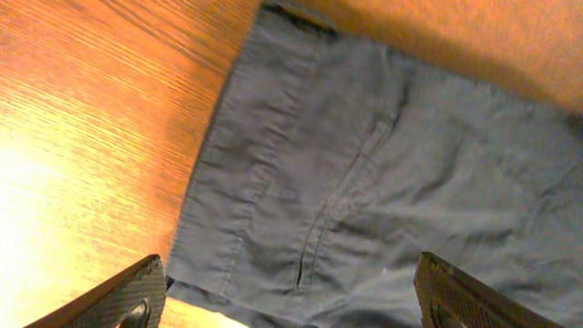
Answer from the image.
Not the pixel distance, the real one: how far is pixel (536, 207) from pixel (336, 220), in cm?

approx. 20.5 cm

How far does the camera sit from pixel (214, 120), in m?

approx. 0.205 m

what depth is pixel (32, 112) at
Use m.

approx. 0.181 m

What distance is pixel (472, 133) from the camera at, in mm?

approx. 248 mm

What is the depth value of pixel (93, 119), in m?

approx. 0.189 m

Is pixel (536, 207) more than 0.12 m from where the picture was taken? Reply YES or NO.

YES

